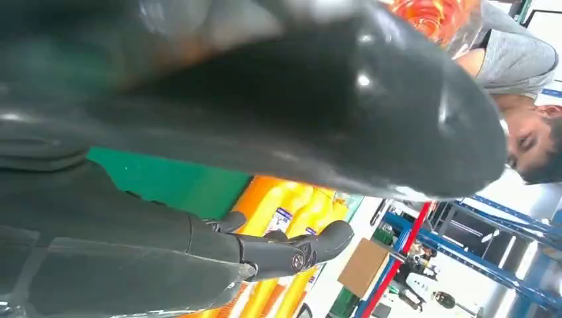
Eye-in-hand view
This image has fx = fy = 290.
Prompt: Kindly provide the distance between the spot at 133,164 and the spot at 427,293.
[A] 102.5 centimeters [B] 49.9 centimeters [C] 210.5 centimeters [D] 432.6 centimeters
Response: [D]

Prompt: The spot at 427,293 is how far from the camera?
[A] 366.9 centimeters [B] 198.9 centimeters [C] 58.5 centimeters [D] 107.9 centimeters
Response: [A]

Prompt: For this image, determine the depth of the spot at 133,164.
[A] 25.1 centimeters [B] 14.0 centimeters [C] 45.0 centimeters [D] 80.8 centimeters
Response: [A]

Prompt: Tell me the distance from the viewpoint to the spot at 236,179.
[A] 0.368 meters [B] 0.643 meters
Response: [A]

